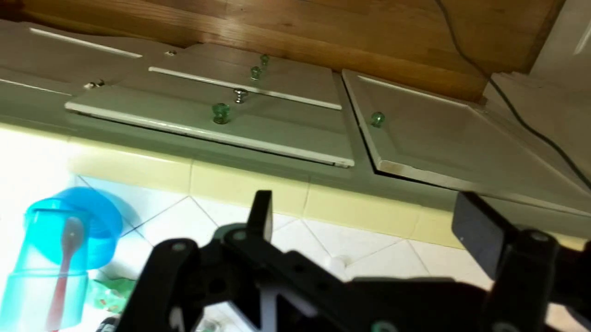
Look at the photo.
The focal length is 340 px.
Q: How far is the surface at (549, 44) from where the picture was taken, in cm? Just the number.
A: 113.3
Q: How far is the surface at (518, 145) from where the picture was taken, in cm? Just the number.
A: 79.6
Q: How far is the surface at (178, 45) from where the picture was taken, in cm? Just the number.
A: 119.3
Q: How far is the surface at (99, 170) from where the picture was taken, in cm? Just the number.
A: 44.2
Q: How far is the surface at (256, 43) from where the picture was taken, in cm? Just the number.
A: 117.9
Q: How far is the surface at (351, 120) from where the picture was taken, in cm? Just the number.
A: 75.3
